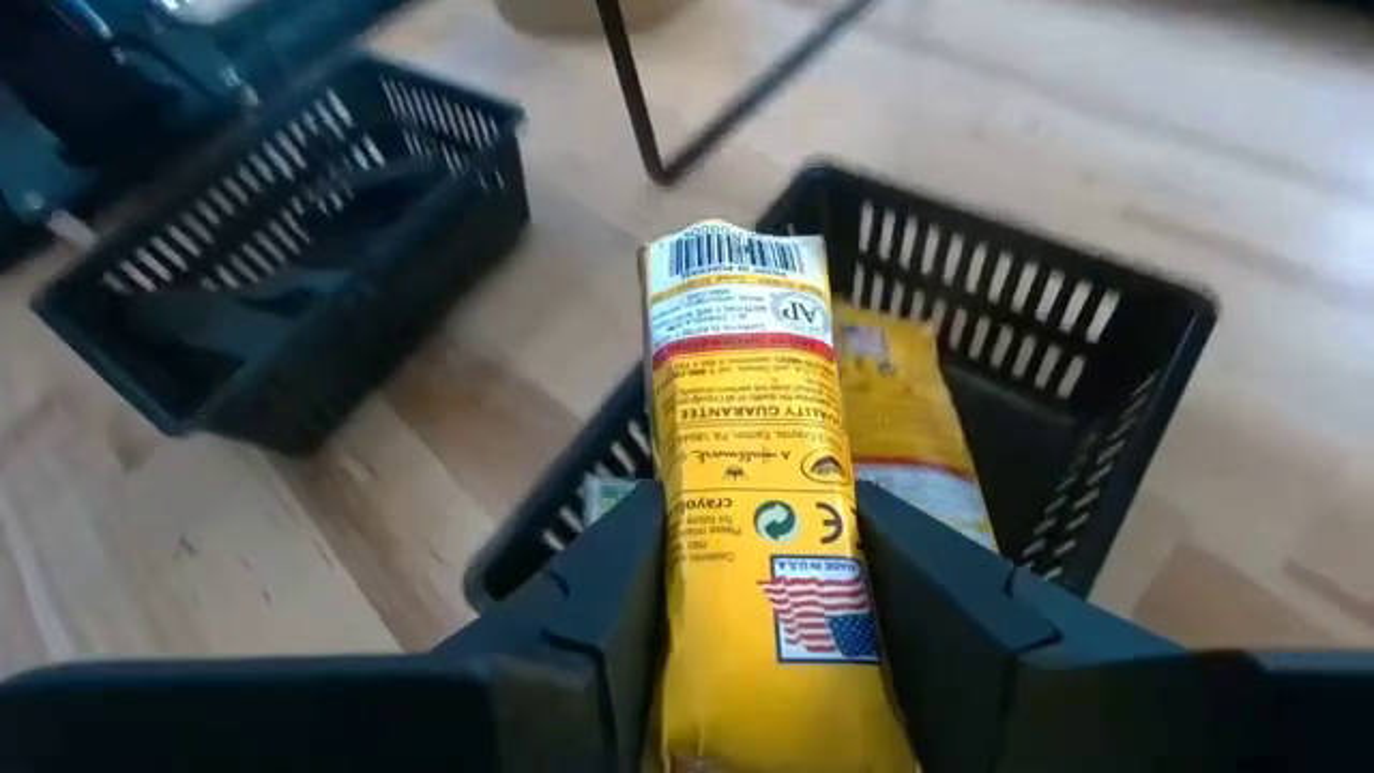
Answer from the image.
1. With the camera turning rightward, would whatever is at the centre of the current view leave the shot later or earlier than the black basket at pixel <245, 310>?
Later.
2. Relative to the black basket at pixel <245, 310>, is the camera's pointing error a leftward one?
No.
